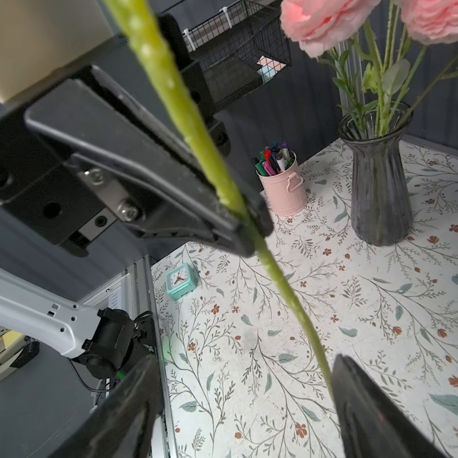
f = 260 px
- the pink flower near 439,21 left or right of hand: right
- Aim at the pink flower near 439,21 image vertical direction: up
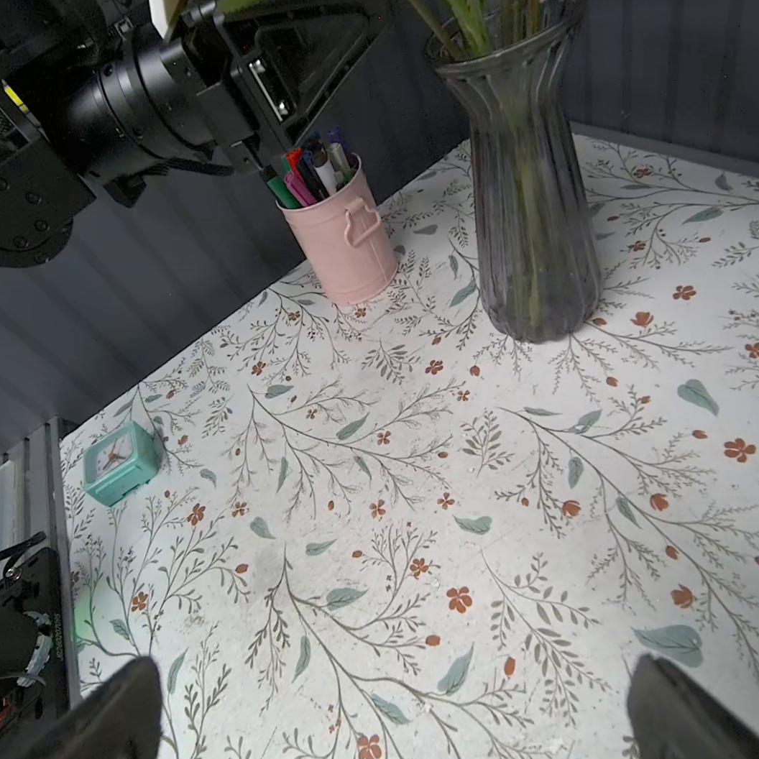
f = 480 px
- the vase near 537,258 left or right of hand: right
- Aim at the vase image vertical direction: up
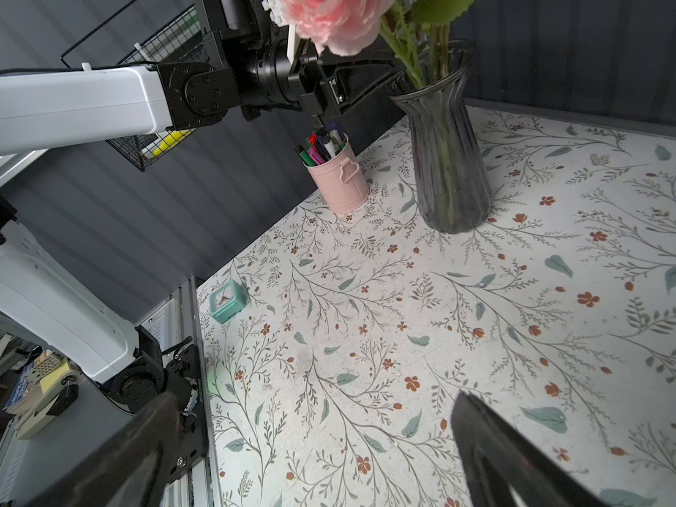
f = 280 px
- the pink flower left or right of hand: right
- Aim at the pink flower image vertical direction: up
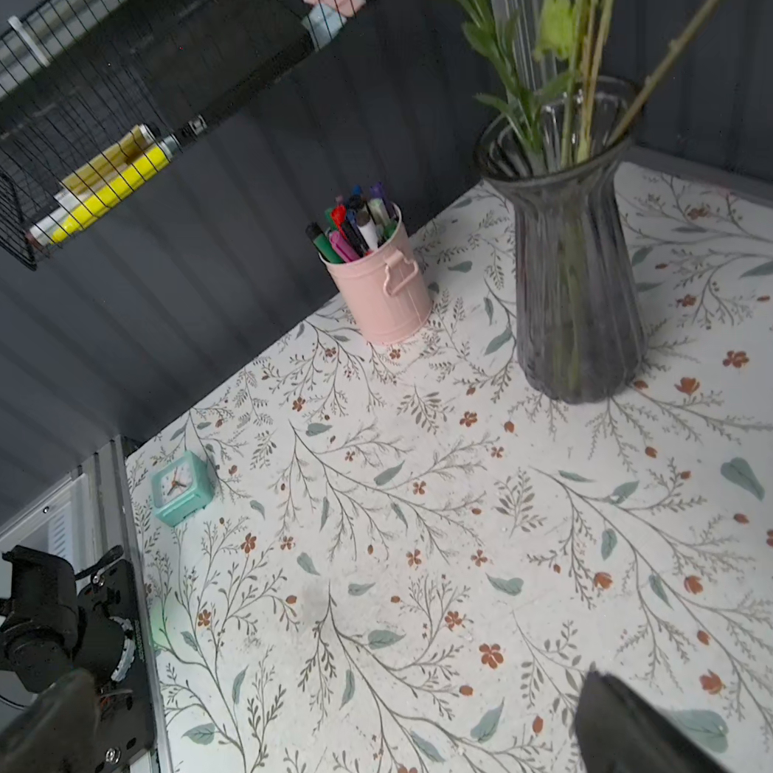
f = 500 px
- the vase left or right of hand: right
